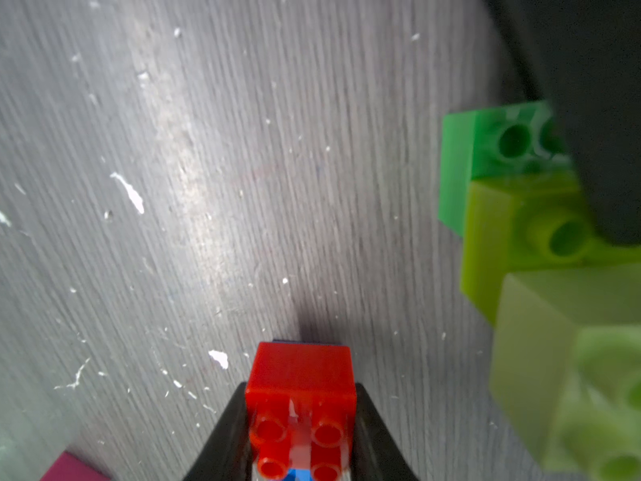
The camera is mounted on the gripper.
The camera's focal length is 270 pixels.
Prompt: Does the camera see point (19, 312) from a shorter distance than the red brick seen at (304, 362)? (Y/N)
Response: N

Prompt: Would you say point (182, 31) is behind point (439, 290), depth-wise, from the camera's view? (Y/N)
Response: N

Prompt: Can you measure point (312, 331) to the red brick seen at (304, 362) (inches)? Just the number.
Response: 1.0

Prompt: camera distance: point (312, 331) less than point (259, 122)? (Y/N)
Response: N

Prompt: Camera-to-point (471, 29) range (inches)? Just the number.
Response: 3.1

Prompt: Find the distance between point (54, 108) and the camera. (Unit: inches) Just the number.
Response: 3.5

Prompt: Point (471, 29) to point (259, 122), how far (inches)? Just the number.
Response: 2.6

